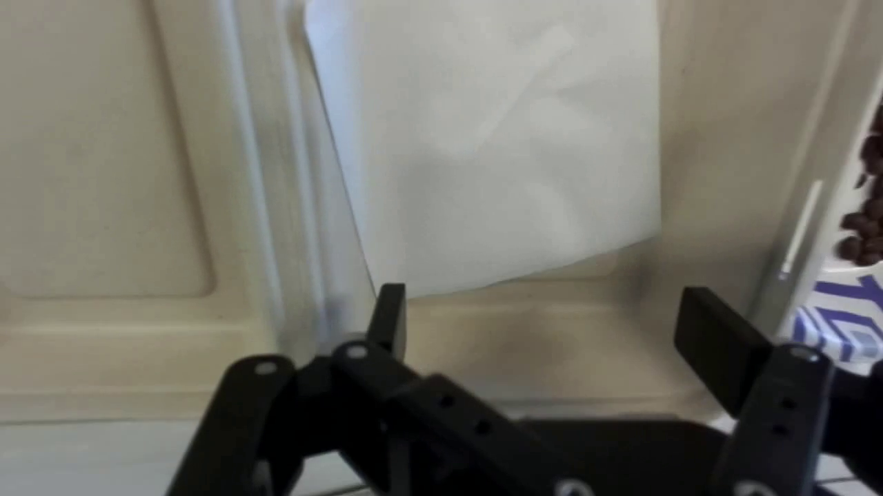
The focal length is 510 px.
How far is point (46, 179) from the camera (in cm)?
17.3
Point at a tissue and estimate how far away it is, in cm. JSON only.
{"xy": [510, 151], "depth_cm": 18.3}
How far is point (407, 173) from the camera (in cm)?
18.3
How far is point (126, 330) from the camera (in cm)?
18.5
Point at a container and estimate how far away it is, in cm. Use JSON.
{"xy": [103, 207], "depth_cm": 17.9}
